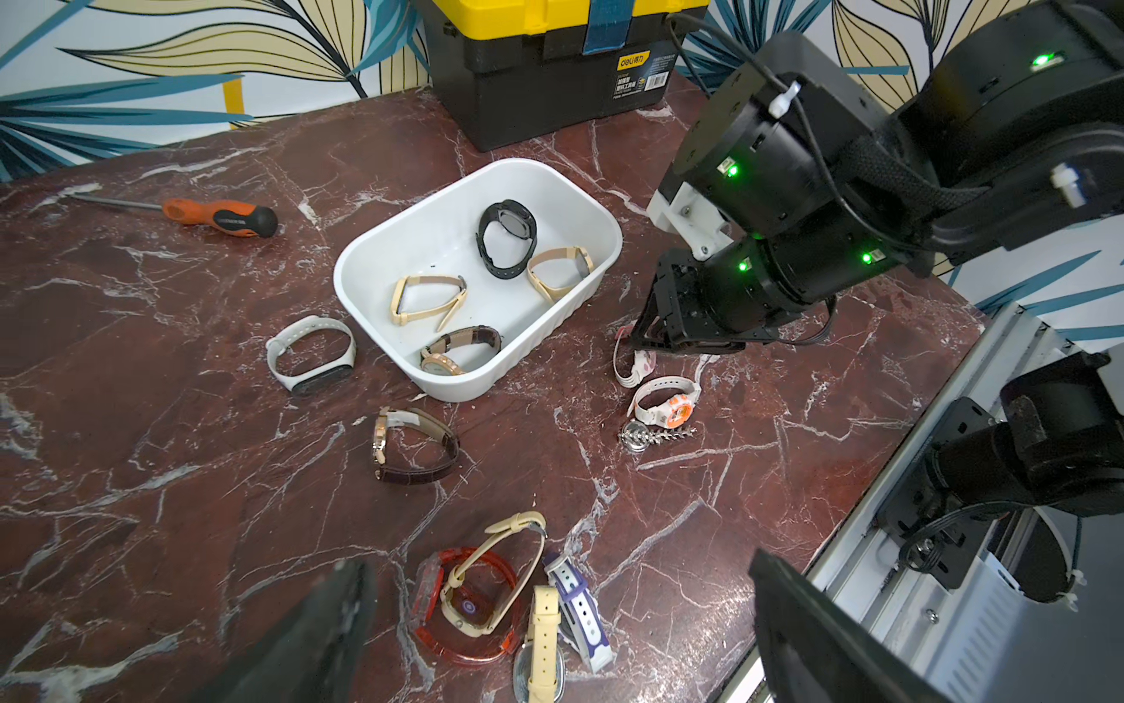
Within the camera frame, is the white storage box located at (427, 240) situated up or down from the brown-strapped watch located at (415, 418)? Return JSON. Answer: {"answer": "up"}
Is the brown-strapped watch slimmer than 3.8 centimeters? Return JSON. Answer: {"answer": false}
